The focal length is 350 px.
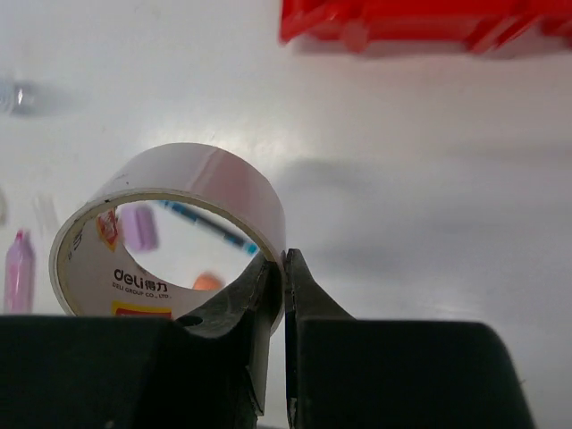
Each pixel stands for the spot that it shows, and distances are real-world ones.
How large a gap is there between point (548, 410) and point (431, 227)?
184 millimetres

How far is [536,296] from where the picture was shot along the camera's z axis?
0.917 ft

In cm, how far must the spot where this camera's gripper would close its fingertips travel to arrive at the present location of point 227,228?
17.3

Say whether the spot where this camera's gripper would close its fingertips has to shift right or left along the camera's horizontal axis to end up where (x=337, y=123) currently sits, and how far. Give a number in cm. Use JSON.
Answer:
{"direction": "right", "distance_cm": 4.1}

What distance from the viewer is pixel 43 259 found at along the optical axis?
35.7 centimetres

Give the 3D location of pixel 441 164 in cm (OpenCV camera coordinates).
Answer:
(11.7, -3.8, 27.8)

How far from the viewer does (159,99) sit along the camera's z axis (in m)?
0.311

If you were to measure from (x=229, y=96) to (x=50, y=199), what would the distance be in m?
0.211

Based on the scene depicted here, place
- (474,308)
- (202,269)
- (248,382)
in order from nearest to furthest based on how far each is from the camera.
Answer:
(248,382), (474,308), (202,269)

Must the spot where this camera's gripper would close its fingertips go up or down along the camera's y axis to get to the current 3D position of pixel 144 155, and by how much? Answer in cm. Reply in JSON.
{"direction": "up", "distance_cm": 4.1}

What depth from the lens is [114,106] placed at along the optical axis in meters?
0.320

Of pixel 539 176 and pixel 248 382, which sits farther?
pixel 539 176

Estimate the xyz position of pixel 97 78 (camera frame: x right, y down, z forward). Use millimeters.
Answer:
(-180, -123, 319)

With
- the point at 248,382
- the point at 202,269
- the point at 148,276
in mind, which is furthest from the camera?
the point at 202,269

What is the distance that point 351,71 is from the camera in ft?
0.919

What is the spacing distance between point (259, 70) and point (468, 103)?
169 mm

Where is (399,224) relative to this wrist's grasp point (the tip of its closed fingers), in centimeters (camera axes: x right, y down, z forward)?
(9.4, -0.9, 14.1)

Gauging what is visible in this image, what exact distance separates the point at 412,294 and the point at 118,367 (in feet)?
0.969

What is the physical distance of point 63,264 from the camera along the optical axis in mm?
123

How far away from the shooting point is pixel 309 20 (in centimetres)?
22.4

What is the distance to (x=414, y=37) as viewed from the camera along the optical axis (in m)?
0.260

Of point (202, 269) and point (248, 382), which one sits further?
point (202, 269)

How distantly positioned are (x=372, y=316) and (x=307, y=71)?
0.216 meters

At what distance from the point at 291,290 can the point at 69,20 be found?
1.172 ft

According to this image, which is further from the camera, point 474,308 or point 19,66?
point 19,66

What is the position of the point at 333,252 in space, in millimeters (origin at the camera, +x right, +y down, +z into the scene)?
(34, 35, 303)

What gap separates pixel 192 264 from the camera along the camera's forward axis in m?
0.328
